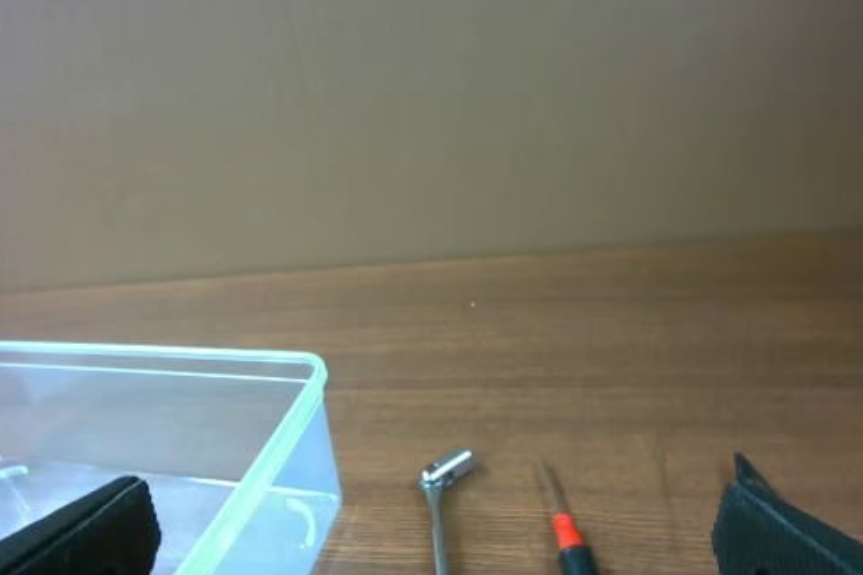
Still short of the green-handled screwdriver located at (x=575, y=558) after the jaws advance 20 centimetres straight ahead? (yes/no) No
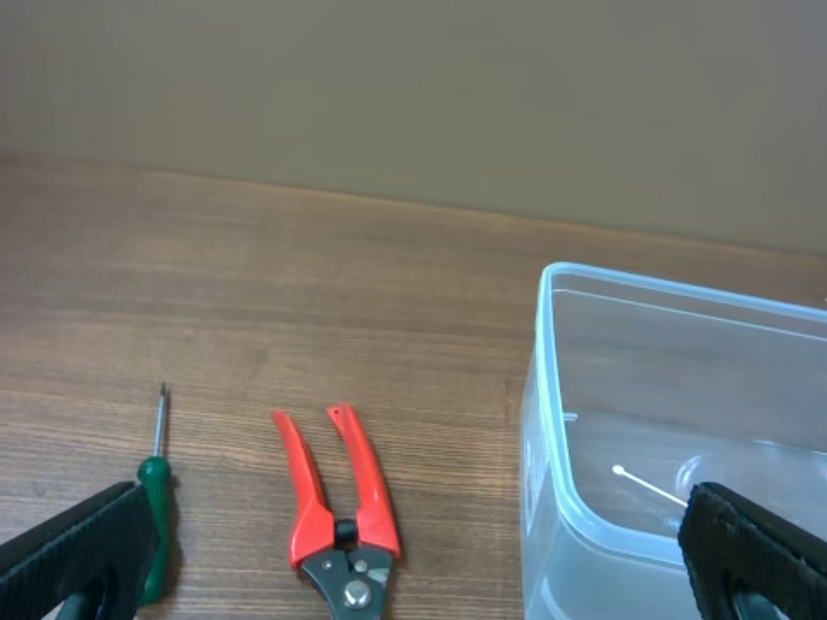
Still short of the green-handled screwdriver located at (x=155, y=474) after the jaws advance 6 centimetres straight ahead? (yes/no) Yes
